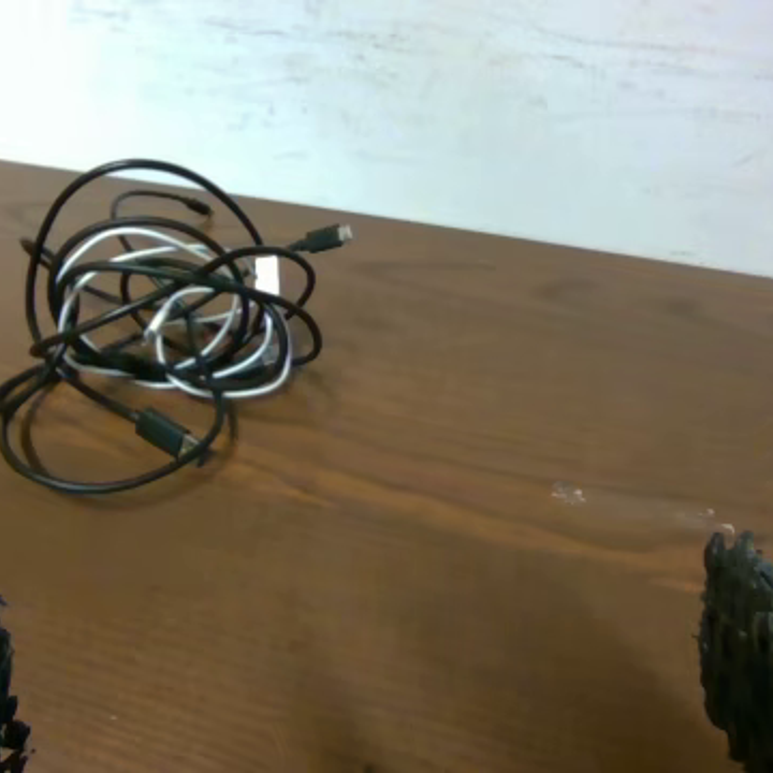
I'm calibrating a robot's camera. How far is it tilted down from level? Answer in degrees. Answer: 36 deg.
